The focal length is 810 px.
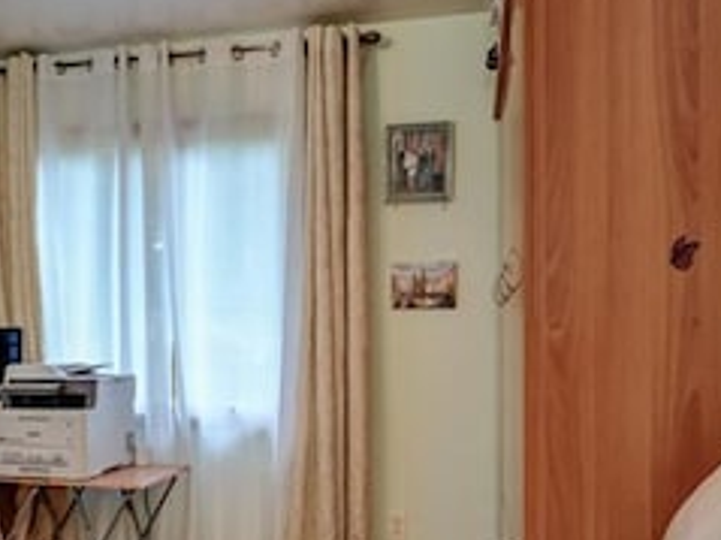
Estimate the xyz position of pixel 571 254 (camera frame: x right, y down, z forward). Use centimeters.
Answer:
(36, -2, 155)

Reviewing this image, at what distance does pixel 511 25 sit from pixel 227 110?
67.0 inches

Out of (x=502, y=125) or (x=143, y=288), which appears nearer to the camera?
(x=502, y=125)

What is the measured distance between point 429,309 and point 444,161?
594 mm

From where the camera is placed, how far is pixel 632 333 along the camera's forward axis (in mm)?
1526

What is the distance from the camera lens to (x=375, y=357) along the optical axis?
3383mm

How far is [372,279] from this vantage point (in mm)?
3406

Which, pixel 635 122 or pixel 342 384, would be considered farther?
pixel 342 384

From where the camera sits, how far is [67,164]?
3484mm

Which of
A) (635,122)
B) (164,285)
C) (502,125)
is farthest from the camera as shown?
(164,285)

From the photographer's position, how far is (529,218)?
1.58m

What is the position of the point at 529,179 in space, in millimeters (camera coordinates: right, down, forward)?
(290, -159, 1588)

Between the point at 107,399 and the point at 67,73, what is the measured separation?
1.51 metres

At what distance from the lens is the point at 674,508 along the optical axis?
1493 millimetres

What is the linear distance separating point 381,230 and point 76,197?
134 centimetres

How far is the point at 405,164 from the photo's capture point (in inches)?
135

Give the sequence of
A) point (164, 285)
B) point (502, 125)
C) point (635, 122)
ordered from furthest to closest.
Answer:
point (164, 285)
point (502, 125)
point (635, 122)

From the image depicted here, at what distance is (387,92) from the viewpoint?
3.49 m

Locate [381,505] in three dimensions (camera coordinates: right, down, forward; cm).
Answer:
(6, 97, 334)

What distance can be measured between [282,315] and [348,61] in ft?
3.46

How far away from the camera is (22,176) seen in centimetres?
344

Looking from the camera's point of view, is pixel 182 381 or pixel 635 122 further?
pixel 182 381

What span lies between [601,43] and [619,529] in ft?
2.81
